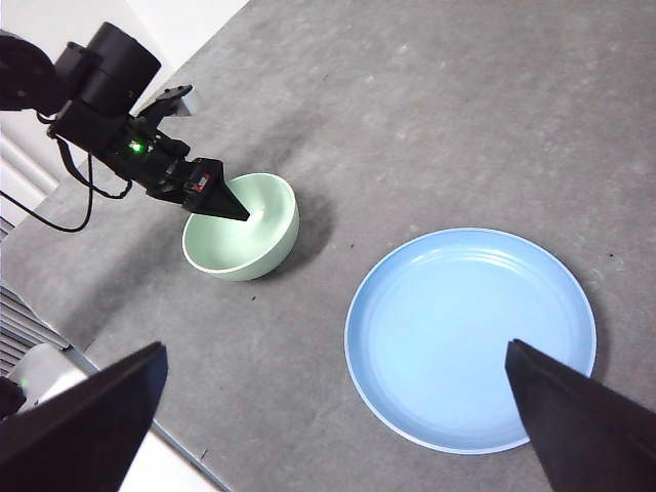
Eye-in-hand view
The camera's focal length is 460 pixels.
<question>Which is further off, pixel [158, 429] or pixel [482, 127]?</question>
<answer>pixel [482, 127]</answer>
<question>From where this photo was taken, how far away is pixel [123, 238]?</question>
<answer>63.3 cm</answer>
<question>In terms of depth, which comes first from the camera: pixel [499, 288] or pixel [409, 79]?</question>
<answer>pixel [499, 288]</answer>
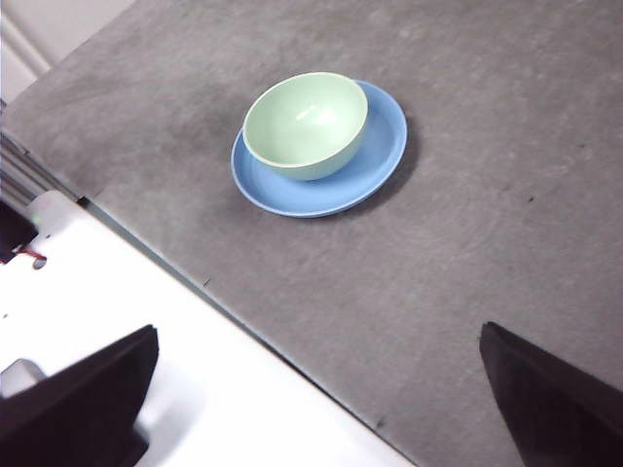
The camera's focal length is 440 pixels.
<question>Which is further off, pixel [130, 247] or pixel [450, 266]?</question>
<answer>pixel [130, 247]</answer>
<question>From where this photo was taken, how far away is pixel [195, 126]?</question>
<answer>58.5 cm</answer>
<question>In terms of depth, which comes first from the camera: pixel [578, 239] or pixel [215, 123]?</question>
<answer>pixel [578, 239]</answer>
